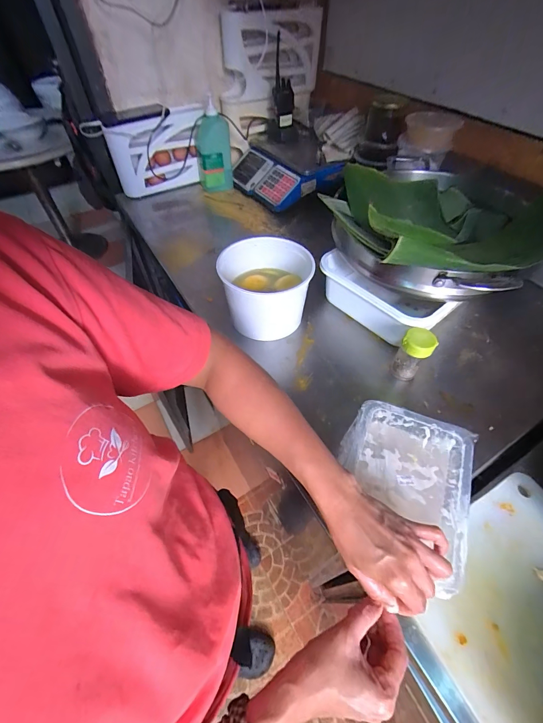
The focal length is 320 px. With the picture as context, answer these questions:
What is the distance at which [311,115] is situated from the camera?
903 millimetres

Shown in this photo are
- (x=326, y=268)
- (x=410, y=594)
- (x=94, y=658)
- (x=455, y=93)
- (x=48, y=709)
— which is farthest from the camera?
(x=455, y=93)

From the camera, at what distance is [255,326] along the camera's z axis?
538mm

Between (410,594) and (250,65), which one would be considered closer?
(410,594)

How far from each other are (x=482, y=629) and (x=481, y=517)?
12.0cm

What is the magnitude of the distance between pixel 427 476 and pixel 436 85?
0.883 metres

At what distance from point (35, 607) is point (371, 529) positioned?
24.8cm

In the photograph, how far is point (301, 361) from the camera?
0.545 metres

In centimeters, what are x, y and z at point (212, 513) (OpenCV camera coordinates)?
(-6.3, 16.4, 34.1)

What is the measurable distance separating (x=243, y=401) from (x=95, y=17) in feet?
2.817

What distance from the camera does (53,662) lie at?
144 mm

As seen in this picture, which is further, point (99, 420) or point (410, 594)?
point (410, 594)

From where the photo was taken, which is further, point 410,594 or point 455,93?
point 455,93

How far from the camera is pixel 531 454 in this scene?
48.4 centimetres

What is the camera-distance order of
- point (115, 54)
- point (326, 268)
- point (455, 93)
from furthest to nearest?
point (455, 93) > point (115, 54) > point (326, 268)

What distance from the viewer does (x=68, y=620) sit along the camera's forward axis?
15.3 cm

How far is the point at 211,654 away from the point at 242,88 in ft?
3.621

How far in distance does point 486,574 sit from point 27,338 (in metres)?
0.515

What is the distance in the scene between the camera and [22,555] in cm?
14.3

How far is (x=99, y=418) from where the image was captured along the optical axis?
0.621 feet

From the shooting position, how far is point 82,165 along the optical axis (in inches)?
54.06

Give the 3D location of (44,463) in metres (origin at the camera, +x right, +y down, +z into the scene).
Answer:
(-0.112, 0.051, 0.157)

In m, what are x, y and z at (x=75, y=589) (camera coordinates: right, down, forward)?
(-0.097, 0.113, 0.158)
